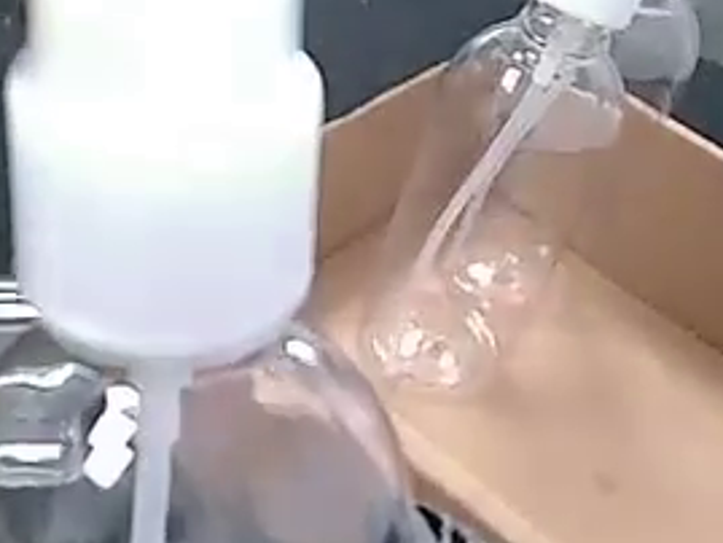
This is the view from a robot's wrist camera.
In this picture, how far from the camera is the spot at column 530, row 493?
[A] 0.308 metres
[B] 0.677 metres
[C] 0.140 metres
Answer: [A] 0.308 metres
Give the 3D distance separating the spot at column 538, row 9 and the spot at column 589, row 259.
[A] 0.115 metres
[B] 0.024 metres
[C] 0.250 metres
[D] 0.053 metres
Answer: [A] 0.115 metres
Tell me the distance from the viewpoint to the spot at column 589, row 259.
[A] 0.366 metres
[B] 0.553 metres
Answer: [A] 0.366 metres
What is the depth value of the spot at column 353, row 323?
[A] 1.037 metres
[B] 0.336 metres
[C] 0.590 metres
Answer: [B] 0.336 metres
